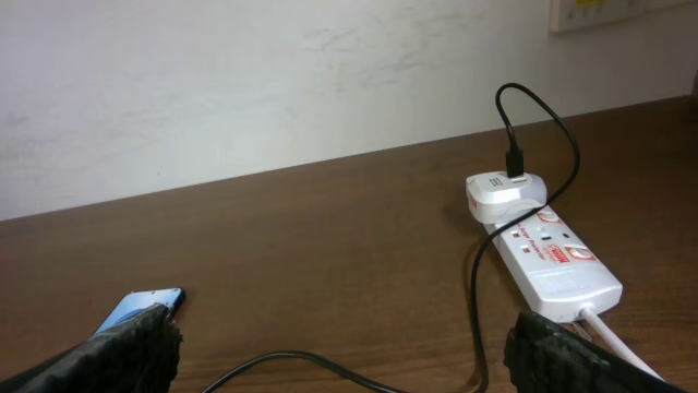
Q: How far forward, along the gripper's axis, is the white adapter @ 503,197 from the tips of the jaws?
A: 23.6 cm
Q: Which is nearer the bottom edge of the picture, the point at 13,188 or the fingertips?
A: the fingertips
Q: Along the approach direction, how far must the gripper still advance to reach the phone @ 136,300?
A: 22.3 cm
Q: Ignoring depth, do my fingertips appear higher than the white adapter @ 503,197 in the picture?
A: no
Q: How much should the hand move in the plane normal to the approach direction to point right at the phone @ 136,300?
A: 22.6 cm left, 18.8 cm down
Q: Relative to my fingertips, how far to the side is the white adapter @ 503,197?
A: 14.9 cm right
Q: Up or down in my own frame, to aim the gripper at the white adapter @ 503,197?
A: down
